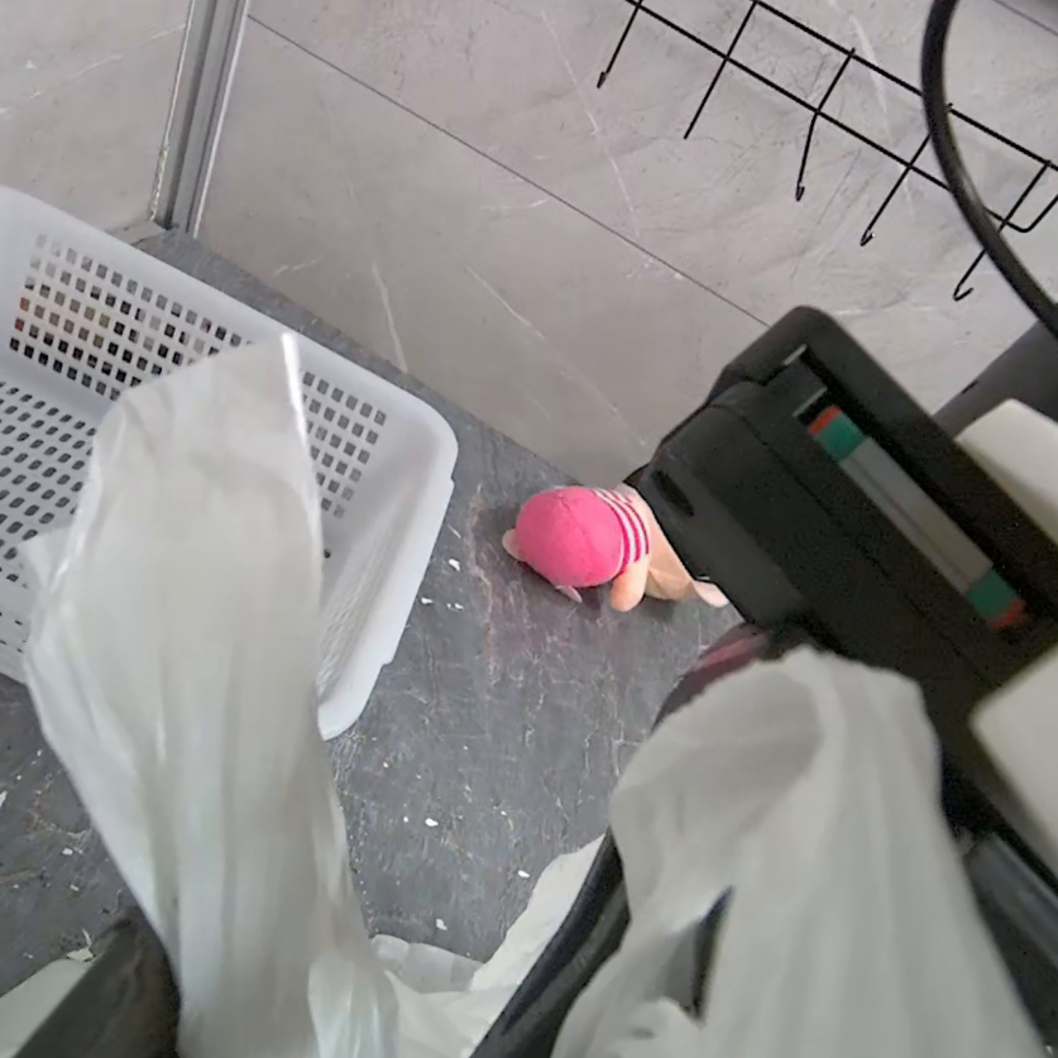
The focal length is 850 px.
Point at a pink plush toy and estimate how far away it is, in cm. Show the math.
Location: (585, 534)
Endpoints: (613, 491), (616, 609)
Size in pixels = √((616 − 613)² + (609 − 491)²) = 118 px
True size ≈ 8.3 cm
Distance = focal length × true size ÷ size in pixels = 850 × 8.3 ÷ 118 = 59.8 cm
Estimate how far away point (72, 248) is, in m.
0.531
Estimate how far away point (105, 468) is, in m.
0.100
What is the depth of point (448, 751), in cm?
50.0
